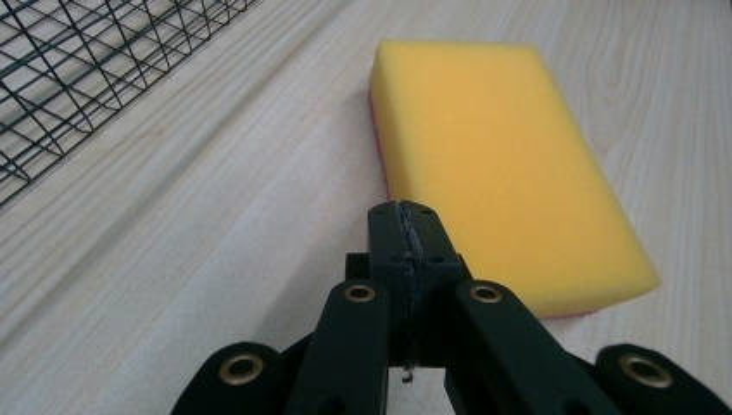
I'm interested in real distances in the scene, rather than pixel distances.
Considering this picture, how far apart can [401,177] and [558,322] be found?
77 mm

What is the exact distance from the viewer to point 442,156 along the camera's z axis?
0.124 meters

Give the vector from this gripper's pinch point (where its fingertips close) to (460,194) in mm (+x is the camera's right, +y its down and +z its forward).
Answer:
(20, -12, 5)

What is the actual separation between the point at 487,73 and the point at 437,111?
3.2 cm

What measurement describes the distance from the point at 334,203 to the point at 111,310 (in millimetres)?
80

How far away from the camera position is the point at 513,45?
0.518 ft

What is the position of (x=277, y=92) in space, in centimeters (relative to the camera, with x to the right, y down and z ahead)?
(-3.9, -5.1, 16.6)

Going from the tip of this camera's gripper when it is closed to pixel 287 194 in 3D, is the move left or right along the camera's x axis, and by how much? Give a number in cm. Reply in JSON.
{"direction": "left", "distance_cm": 4.0}

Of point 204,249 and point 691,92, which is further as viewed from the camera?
point 691,92

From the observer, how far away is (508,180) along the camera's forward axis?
12.3cm

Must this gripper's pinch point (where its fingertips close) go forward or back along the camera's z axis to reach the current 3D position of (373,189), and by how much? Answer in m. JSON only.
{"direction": "forward", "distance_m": 0.036}

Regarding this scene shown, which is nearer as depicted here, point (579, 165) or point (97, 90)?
point (579, 165)

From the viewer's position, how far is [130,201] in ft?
0.433

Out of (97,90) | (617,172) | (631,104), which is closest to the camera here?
(97,90)

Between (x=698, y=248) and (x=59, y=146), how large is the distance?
259 mm

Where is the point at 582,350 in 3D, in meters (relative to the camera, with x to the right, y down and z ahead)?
(0.076, 0.050, 0.131)

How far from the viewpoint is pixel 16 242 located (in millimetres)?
120

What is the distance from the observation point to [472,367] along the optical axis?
0.065m

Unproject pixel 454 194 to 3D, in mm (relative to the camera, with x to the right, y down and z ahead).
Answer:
(28, -4, 118)

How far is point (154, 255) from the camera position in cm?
12.4

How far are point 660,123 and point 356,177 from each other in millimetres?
166

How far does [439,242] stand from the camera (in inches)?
3.25

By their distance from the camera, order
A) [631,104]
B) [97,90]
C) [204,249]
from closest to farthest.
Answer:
1. [204,249]
2. [97,90]
3. [631,104]

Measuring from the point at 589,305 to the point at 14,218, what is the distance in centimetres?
18.7

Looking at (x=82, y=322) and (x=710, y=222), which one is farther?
(x=710, y=222)

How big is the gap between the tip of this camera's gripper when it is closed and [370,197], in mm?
37

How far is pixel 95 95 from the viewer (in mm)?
149
